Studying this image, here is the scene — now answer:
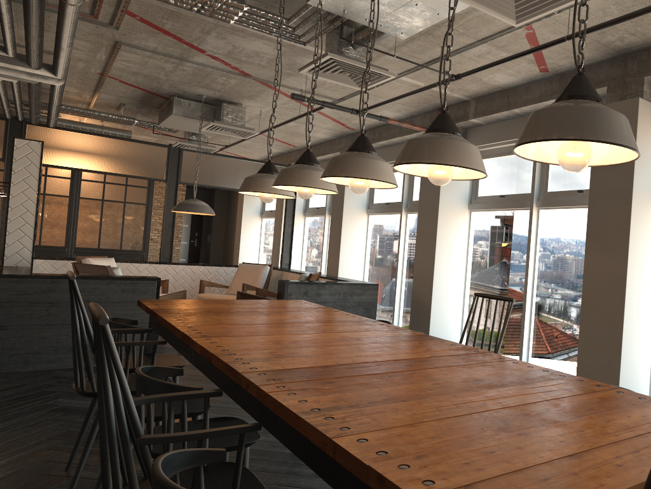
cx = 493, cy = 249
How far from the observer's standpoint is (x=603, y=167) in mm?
4644

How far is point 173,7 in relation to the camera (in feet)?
14.1

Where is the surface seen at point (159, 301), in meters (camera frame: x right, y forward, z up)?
(-2.29, 3.62, -0.35)

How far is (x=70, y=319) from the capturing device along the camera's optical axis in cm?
469

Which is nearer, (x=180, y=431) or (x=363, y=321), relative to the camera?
(x=180, y=431)

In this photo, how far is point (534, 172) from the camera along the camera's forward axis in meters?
5.92

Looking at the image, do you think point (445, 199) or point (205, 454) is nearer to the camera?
point (205, 454)

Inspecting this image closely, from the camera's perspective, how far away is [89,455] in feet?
9.60

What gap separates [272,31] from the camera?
4210mm

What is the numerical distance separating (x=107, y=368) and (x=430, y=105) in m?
5.67

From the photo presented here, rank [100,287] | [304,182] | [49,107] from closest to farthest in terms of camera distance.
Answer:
[304,182] < [100,287] < [49,107]

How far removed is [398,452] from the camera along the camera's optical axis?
1203 millimetres

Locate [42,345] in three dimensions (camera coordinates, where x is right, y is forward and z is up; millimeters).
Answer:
(-3892, 4574, -825)

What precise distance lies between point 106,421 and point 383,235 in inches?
286

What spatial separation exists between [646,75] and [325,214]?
726cm

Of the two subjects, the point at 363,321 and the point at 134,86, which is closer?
the point at 363,321

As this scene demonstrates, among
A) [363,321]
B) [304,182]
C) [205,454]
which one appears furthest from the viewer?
[363,321]

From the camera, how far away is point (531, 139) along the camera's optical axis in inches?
55.0

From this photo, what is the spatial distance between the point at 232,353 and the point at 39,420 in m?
2.35

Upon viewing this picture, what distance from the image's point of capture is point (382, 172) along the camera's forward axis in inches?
95.3

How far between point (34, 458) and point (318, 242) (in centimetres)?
788

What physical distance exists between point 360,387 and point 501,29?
3428 millimetres

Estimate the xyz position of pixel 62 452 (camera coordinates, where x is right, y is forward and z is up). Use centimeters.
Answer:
(-239, 294, -112)
